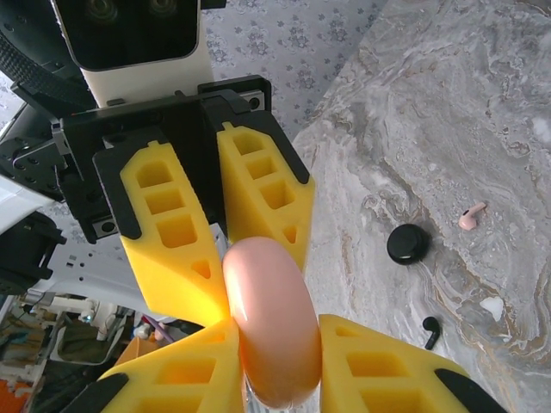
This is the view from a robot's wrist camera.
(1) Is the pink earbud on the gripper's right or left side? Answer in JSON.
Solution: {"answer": "right"}
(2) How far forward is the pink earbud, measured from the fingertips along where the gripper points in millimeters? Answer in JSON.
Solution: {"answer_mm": 232}
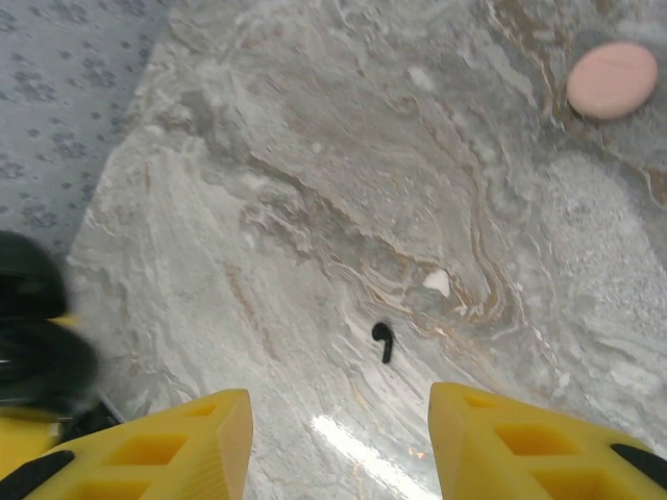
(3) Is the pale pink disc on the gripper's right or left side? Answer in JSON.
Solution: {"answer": "right"}
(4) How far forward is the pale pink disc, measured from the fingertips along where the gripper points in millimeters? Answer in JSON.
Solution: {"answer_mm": 211}
